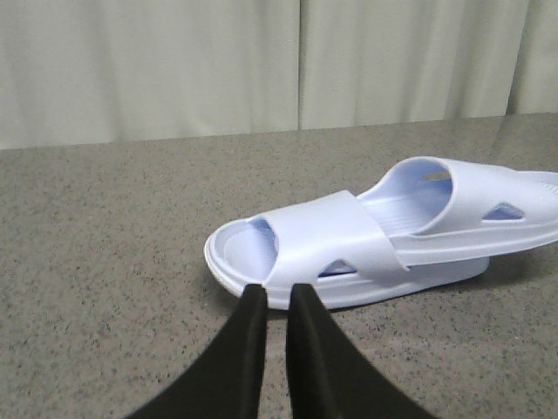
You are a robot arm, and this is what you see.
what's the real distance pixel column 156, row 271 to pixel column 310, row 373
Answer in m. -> 0.288 meters.
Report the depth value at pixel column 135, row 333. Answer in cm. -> 28.7 centimeters.
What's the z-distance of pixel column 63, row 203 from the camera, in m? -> 0.425 meters.
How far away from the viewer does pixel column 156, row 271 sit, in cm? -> 34.1 centimeters.
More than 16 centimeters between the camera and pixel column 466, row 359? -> Yes.
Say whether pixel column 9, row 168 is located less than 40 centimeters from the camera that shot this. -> No.
